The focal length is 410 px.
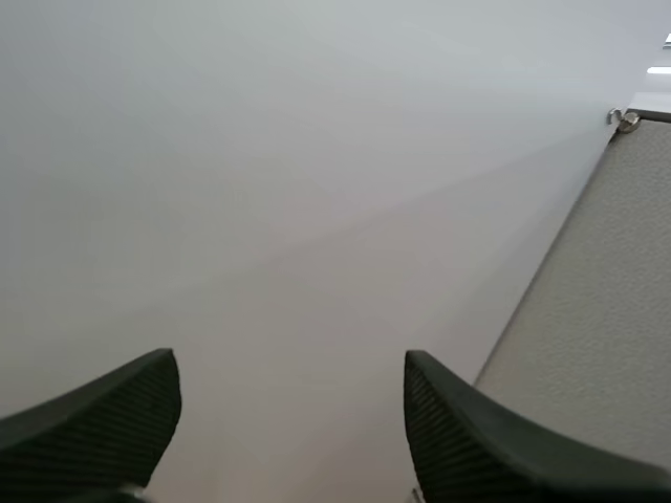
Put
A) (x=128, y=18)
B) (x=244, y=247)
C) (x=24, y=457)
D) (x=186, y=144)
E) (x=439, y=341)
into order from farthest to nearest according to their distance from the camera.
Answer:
(x=439, y=341), (x=244, y=247), (x=186, y=144), (x=128, y=18), (x=24, y=457)

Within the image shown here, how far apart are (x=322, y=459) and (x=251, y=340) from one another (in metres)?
0.221

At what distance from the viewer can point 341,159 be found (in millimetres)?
385

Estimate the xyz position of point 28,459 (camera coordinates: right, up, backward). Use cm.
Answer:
(-4.9, -3.2, -6.4)

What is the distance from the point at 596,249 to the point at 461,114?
22.0 centimetres

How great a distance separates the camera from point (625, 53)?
40.5 centimetres

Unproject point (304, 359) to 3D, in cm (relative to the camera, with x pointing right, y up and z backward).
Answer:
(-3.9, -12.1, -47.1)

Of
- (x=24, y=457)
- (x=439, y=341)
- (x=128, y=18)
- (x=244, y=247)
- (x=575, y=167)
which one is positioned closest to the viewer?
(x=24, y=457)

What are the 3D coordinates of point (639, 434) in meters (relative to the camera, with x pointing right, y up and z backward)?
(0.283, -0.168, -0.378)

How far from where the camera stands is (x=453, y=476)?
0.076 m

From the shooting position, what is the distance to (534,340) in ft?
1.651

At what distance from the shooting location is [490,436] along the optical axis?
6.7cm

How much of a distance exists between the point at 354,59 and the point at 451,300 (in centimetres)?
29.4

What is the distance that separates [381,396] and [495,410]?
1.561ft

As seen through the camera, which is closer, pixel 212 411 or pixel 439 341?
pixel 212 411

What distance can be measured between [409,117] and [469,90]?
0.064m

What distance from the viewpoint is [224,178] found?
364 mm

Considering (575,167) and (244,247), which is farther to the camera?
(575,167)

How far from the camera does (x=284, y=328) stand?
0.447 m

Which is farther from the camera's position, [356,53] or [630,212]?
[630,212]

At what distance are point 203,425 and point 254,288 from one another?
7.37 inches

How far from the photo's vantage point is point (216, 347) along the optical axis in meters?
0.434

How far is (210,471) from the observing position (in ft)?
1.649
